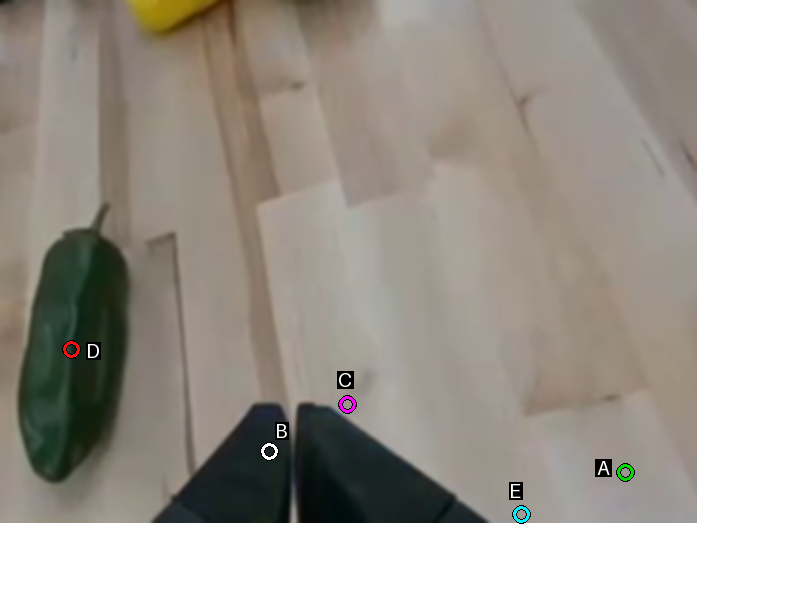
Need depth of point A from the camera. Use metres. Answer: 0.277 m
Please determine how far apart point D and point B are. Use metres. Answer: 0.261 m
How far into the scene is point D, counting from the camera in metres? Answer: 0.321 m
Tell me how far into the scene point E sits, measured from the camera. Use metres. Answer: 0.275 m
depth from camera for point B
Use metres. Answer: 0.086 m
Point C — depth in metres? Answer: 0.313 m
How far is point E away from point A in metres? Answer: 0.038 m
